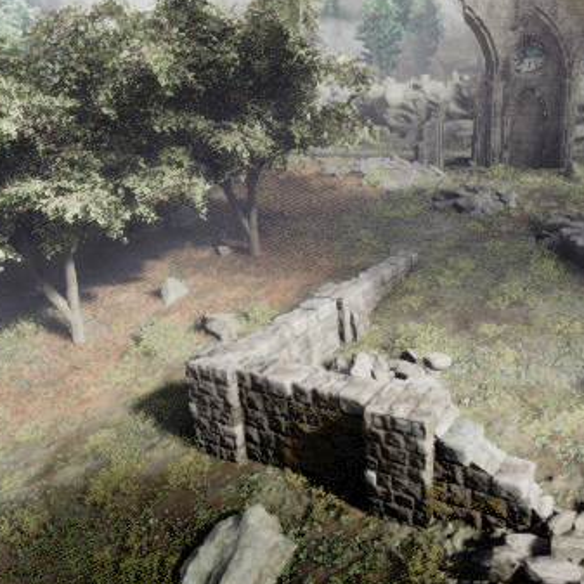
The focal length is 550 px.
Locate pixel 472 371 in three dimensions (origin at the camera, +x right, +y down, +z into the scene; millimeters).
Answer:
(4938, 2170, 14480)

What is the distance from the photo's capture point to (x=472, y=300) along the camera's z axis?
17806 millimetres

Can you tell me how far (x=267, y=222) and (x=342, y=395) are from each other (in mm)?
16674

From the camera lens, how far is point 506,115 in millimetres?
29805

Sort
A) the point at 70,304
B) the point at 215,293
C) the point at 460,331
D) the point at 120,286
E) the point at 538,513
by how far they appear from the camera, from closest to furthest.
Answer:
the point at 538,513, the point at 460,331, the point at 70,304, the point at 215,293, the point at 120,286

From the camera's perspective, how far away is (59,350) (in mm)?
19247

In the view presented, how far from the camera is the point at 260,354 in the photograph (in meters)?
13.4

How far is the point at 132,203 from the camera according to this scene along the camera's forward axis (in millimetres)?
18464

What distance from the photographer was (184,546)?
11.6m

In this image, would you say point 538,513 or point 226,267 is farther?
point 226,267

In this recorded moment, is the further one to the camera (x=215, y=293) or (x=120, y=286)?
(x=120, y=286)

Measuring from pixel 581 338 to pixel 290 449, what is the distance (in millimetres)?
8885

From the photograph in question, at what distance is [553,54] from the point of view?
2791 cm

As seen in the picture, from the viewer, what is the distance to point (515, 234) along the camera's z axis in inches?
857

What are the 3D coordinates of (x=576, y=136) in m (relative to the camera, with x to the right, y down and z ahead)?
(21.70, -11.98, 39.32)

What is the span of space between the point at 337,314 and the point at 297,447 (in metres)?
5.18

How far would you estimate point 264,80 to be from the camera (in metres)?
19.0

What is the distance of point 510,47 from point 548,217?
41.6ft

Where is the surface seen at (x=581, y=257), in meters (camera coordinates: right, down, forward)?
(10.28, -1.25, 18.24)

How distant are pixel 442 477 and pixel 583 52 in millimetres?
26565

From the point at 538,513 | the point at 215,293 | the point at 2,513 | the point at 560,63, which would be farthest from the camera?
the point at 560,63

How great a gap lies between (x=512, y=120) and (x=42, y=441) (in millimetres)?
27309
